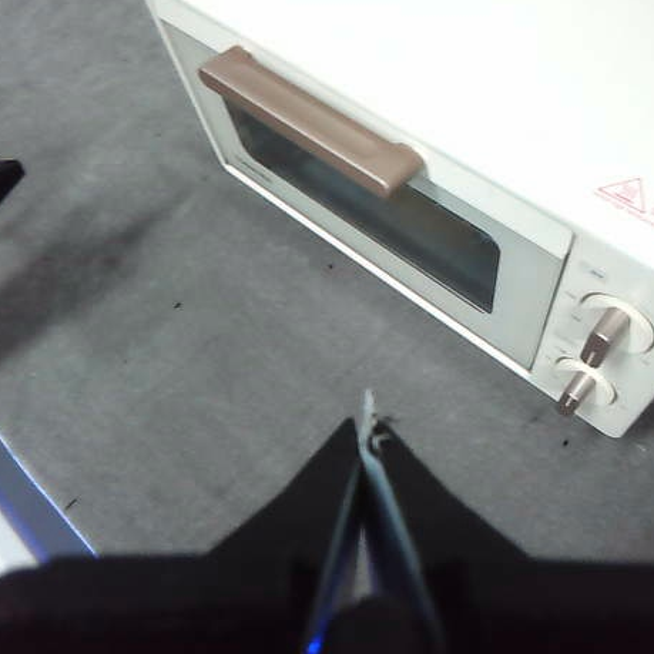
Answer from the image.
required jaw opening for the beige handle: 0.9 in.
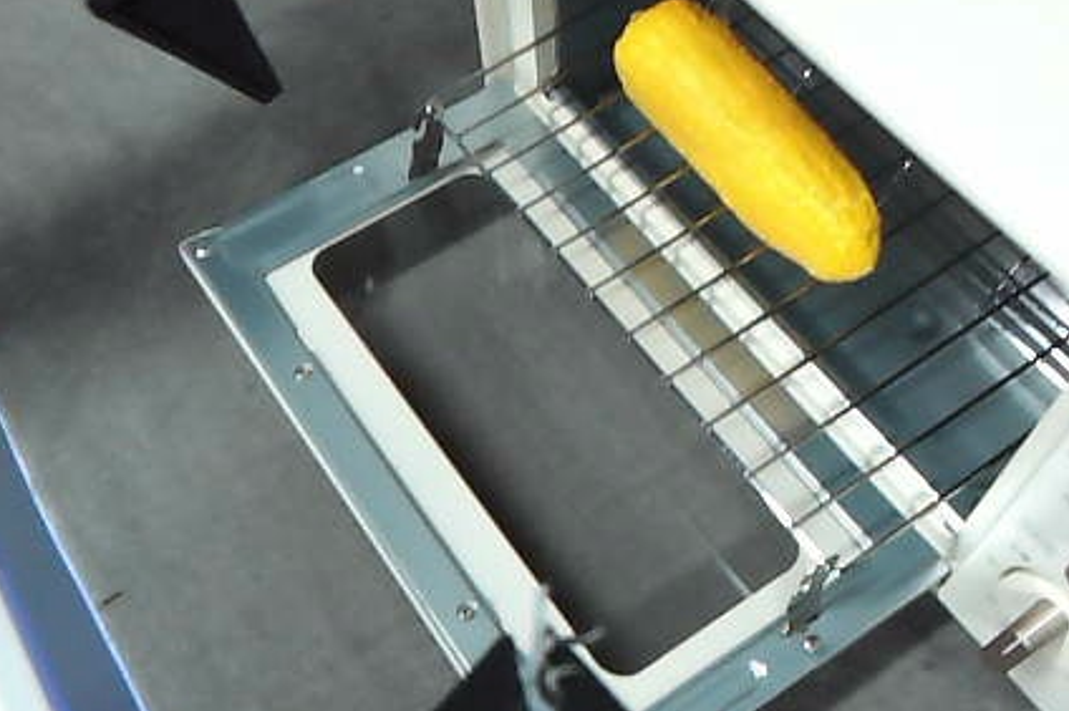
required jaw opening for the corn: 1.6 in.
